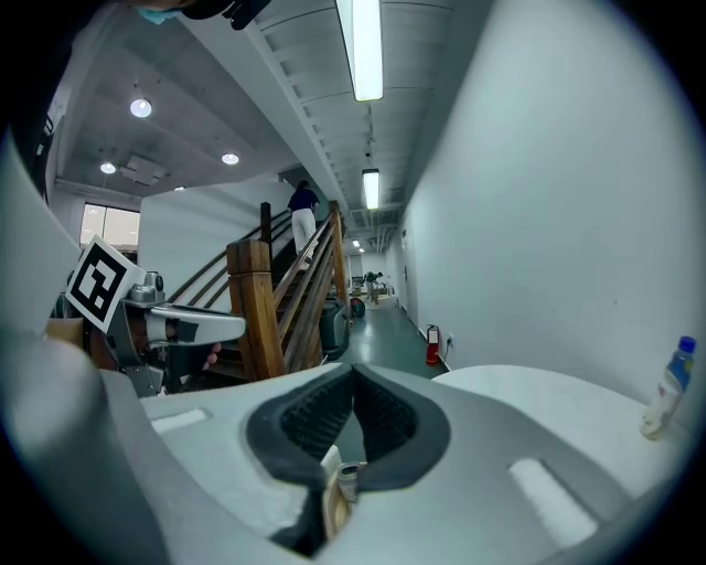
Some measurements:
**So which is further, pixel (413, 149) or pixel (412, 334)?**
pixel (412, 334)

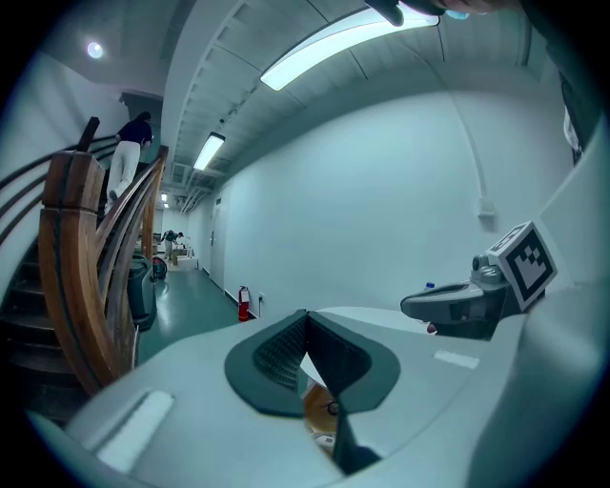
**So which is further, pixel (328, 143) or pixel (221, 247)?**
pixel (221, 247)

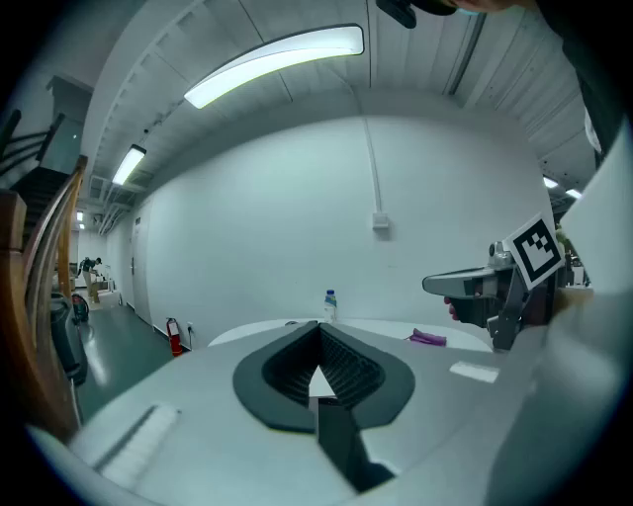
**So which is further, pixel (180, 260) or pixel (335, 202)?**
pixel (180, 260)

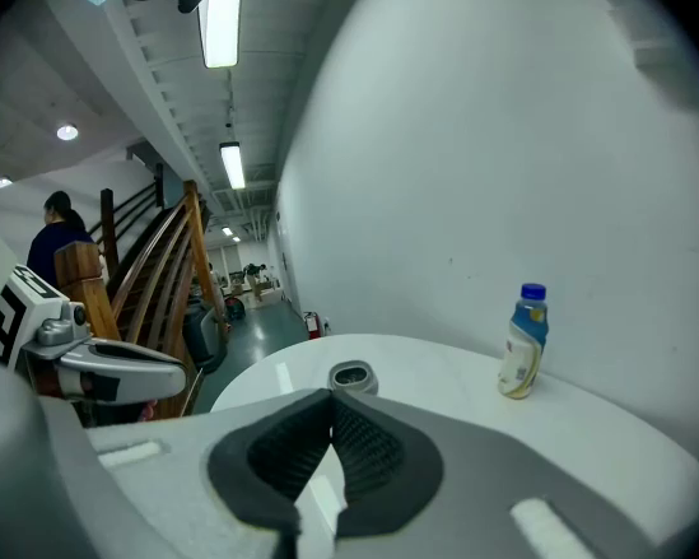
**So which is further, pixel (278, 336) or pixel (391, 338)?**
pixel (278, 336)

